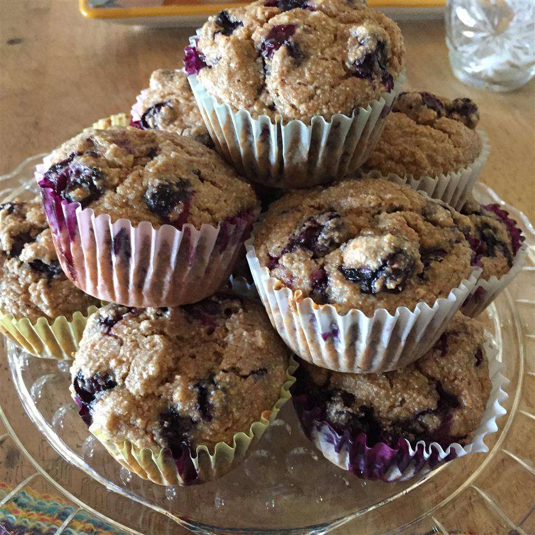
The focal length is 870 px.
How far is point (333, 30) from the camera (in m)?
0.28
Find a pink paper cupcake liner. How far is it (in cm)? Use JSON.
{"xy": [142, 254], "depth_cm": 27.4}
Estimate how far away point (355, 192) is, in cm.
28.9
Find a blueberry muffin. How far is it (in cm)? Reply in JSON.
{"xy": [364, 245], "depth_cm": 26.6}
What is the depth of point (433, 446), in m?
0.28
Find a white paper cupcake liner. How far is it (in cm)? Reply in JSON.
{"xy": [354, 326], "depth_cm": 26.5}
